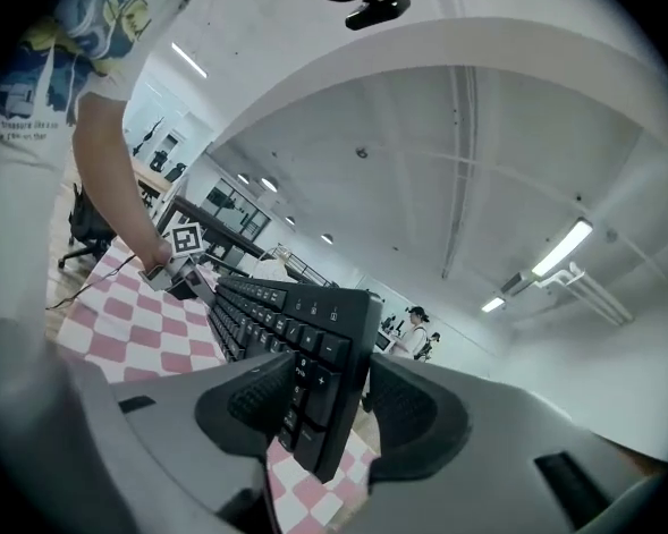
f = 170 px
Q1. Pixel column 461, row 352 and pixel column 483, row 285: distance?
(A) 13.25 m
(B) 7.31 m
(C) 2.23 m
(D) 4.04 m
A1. (C)

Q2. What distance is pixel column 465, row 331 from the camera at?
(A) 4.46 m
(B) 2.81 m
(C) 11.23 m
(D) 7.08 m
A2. (A)

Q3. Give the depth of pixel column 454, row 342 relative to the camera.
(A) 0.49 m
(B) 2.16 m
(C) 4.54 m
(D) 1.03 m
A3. (C)

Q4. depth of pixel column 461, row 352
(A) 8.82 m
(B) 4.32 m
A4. (B)

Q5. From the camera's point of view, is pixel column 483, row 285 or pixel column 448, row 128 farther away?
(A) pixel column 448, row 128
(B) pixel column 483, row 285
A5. (B)

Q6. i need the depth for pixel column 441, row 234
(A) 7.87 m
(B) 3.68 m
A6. (B)

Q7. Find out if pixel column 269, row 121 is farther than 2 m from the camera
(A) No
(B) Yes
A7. (B)

